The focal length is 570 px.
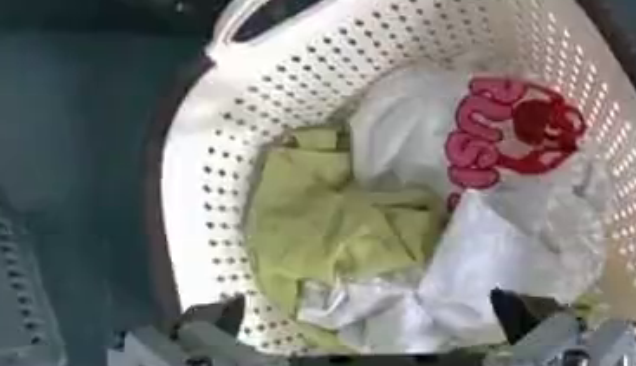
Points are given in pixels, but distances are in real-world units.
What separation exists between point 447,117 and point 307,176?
15.2 cm

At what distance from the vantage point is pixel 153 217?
513 mm

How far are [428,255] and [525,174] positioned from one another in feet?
0.351

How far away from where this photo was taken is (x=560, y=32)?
411mm

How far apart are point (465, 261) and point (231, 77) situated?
257 mm

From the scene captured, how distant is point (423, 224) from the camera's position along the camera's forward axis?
0.486m

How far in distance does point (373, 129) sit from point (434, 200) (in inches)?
4.00

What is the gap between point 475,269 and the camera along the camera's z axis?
0.450 metres

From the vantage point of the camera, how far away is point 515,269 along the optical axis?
1.465 ft

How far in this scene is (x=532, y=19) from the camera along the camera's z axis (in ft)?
1.455

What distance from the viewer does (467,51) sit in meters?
0.552

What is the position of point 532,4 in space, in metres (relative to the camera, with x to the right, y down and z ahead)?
(0.162, -0.135, 0.420)

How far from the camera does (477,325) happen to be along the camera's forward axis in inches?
17.81

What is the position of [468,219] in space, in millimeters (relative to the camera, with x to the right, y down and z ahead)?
(121, 29, 452)

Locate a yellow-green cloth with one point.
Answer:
(321, 205)
